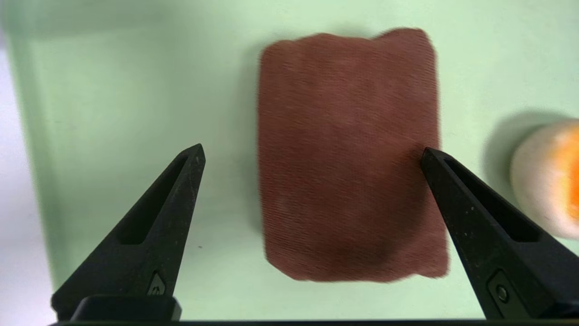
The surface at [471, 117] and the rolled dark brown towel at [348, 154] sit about 10.4 cm from each other.
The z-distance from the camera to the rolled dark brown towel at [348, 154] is 12.8 cm.
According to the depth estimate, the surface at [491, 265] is 7.9 cm from the camera.
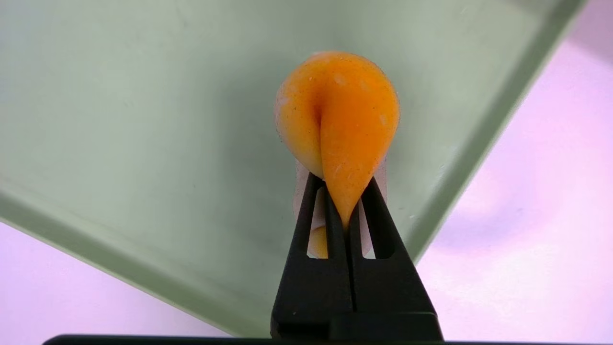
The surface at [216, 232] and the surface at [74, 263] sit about 9.1 cm from each other.
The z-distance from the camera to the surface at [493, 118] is 16.2 cm.
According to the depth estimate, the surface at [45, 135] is 17.2 cm from the camera.
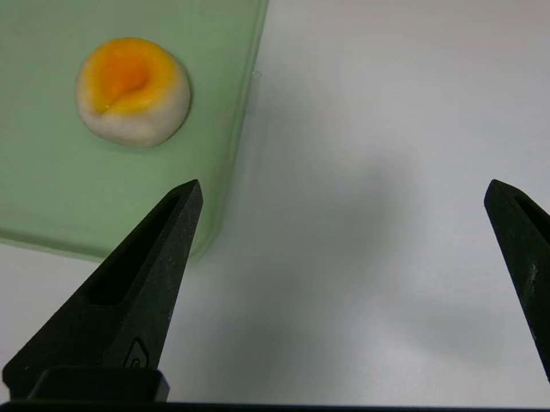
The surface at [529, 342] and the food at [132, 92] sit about 27.1 cm from each other.
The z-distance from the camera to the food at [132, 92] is 22.2 cm.
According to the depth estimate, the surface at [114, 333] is 6.9 cm from the camera.
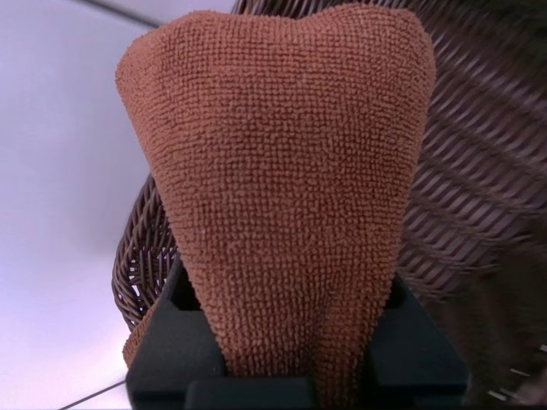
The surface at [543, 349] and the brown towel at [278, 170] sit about 13.3 cm from each other.
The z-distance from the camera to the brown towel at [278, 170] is 6.4 cm.
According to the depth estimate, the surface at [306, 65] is 6.4 cm from the camera.
